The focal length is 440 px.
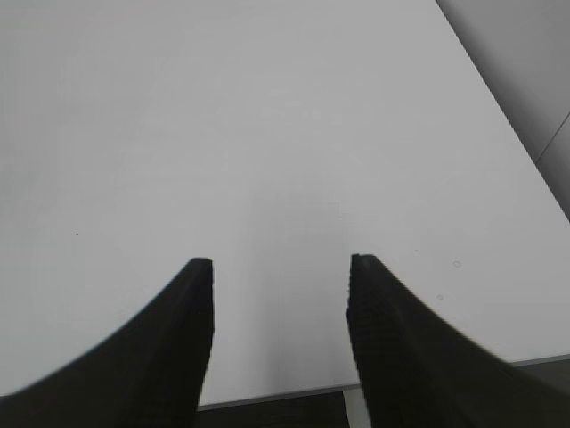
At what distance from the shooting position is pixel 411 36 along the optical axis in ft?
1.885

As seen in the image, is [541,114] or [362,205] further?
[541,114]

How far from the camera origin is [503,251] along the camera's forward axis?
1.278 feet

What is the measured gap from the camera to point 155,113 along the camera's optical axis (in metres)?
0.490

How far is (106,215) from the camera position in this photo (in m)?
0.410

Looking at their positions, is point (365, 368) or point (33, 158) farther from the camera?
point (33, 158)

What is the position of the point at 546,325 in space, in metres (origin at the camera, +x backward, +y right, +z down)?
(-0.351, 0.206, 0.102)

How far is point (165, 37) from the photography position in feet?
1.876

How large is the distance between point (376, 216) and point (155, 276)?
0.206 metres

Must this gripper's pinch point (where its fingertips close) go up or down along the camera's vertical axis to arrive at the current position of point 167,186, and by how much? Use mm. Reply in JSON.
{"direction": "up", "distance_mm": 36}

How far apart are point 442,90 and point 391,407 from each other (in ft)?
1.598

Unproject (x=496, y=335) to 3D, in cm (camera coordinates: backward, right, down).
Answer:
(-34.7, 16.5, 10.8)

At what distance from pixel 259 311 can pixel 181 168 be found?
0.173 m

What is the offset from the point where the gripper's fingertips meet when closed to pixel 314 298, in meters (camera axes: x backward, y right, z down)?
(-0.242, 0.024, 0.058)

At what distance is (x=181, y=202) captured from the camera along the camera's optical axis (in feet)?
1.376

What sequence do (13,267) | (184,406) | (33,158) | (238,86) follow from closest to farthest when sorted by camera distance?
1. (184,406)
2. (13,267)
3. (33,158)
4. (238,86)

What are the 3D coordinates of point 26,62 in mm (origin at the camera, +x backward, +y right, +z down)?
(-540, -319, -165)

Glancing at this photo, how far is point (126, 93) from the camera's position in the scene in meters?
0.509

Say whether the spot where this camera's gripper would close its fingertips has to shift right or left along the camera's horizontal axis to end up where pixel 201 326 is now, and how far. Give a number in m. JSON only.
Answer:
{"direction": "left", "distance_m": 0.019}

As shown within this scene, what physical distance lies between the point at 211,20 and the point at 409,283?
0.434 meters

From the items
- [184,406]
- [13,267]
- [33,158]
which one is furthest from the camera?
[33,158]

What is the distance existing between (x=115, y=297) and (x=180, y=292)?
299 millimetres

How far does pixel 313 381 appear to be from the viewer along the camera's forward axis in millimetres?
326

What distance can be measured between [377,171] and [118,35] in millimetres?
384

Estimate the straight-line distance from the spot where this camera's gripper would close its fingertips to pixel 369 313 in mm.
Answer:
29

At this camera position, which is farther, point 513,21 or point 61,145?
point 513,21

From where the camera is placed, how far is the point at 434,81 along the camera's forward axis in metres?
0.522
